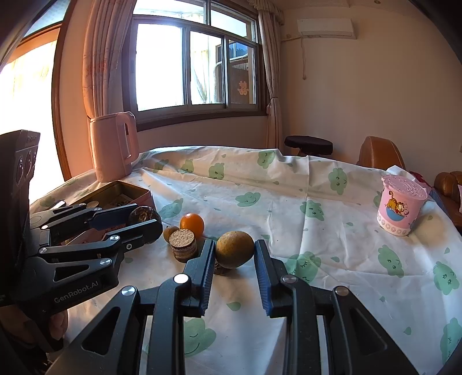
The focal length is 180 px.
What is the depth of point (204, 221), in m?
0.276
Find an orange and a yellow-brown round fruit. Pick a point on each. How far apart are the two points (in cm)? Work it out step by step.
Orange: at (191, 221), depth ≈ 23.5 cm
Yellow-brown round fruit: at (234, 246), depth ≈ 10.6 cm
Gap in the image plane ≈ 5.7 cm
Depth gap = 23.5 − 10.6 = 12.9 cm
Distance = √(gap in the image plane² + depth gap²) = √(5.7² + 12.9²) = 14.1 cm
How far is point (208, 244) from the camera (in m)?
0.110
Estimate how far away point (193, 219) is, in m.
0.238
